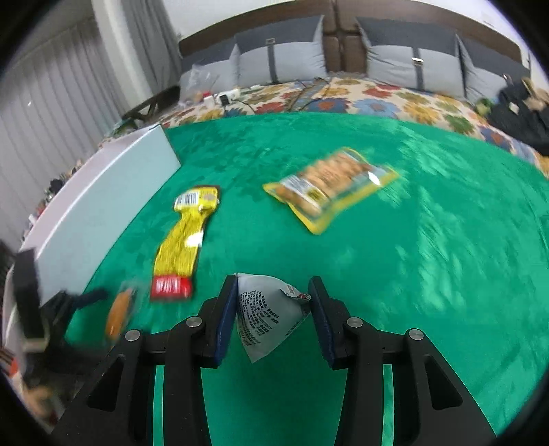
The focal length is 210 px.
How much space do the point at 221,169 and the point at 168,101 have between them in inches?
65.15

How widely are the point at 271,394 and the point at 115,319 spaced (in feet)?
0.582

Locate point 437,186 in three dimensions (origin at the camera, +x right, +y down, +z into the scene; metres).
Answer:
(0.211, -0.052, 0.205)

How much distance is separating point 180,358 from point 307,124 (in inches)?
16.52

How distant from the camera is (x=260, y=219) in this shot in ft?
0.774

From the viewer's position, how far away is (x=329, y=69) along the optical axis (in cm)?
94.2

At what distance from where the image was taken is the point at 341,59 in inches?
35.34

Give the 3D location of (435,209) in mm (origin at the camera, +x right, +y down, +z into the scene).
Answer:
(184, -20, 186)

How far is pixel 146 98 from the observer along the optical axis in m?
1.371

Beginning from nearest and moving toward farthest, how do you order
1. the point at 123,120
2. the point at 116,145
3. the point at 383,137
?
the point at 383,137
the point at 116,145
the point at 123,120

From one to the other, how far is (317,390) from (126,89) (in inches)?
88.43

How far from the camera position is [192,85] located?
3.763 ft

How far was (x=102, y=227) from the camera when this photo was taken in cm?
25.7

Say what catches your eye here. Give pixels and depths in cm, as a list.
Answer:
- small white sachet [266,308]: 10.1 cm

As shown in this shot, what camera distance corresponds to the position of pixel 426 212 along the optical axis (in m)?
0.187

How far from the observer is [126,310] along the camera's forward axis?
0.181 meters

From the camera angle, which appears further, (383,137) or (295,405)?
(383,137)

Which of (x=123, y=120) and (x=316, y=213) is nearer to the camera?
(x=316, y=213)
